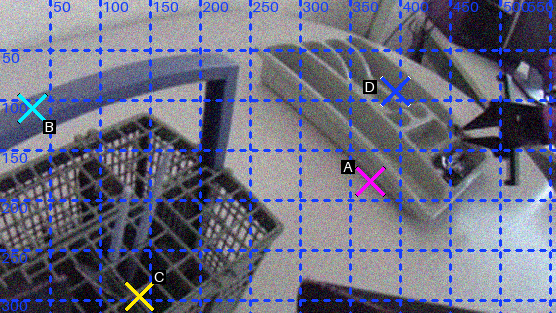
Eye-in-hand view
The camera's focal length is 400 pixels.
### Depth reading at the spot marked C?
Approximately 20.0cm

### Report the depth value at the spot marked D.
Approximately 74.6cm

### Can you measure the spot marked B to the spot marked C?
Approximately 11.8cm

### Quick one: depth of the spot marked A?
Approximately 53.2cm

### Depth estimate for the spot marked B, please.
Approximately 13.8cm

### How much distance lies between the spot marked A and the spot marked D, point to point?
Approximately 28.5cm

